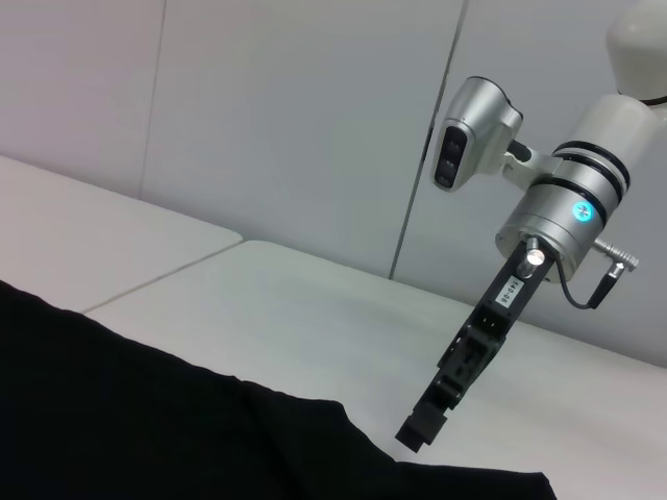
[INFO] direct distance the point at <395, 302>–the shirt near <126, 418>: 41.0 cm
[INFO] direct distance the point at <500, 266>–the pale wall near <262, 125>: 36.4 cm
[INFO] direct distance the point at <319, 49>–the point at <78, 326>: 47.6 cm
